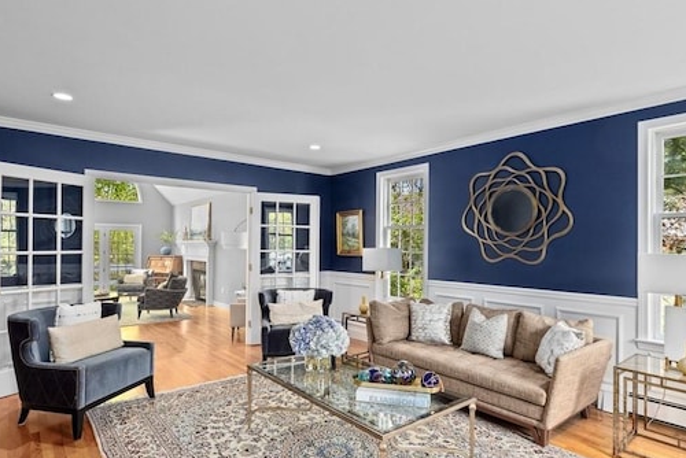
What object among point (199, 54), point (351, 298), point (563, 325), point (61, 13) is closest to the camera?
point (61, 13)

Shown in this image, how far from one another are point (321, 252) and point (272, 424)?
351 cm

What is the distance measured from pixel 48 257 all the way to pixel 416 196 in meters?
4.08

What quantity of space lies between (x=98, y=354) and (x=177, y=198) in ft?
25.9

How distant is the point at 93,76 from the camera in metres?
2.97

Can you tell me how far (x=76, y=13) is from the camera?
7.10 feet

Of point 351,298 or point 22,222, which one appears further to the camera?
point 351,298

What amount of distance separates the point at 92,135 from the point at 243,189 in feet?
6.00

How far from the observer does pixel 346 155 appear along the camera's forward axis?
556 cm

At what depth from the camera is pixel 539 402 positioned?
282 cm

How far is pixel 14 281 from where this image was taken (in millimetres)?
3747

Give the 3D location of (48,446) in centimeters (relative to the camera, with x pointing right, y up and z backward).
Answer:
(-196, -145, -272)

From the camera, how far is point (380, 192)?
576 cm

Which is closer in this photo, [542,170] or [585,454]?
[585,454]

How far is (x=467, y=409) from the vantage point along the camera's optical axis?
3271 millimetres

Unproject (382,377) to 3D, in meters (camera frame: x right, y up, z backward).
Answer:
(0.24, -0.93, -2.59)

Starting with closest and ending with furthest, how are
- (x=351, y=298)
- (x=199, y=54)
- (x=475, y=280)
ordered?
1. (x=199, y=54)
2. (x=475, y=280)
3. (x=351, y=298)

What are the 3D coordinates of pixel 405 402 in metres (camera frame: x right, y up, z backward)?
(0.36, -1.00, -2.40)

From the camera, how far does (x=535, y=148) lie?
412 centimetres

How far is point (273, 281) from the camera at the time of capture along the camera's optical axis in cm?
586

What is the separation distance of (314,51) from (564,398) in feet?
9.28

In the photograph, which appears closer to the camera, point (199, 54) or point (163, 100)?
point (199, 54)

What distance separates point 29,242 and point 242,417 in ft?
8.51
